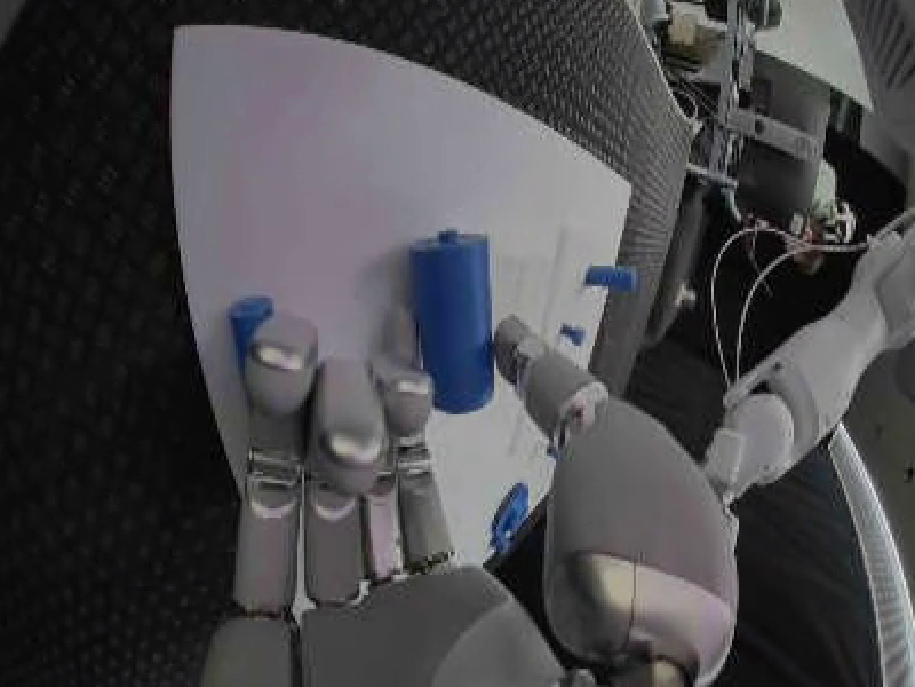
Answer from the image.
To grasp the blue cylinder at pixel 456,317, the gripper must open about 3 centimeters.
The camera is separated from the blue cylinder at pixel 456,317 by 12 centimeters.
